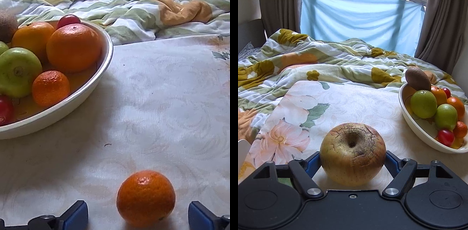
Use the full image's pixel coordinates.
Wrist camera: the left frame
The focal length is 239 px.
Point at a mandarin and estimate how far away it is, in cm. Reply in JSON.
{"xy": [146, 197], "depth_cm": 13.7}
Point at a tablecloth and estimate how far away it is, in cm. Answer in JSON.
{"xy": [165, 97], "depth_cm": 22.8}
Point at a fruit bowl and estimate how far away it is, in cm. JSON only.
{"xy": [82, 98], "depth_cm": 19.7}
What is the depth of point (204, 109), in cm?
21.8
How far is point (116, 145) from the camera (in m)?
0.195
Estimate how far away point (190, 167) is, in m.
0.182
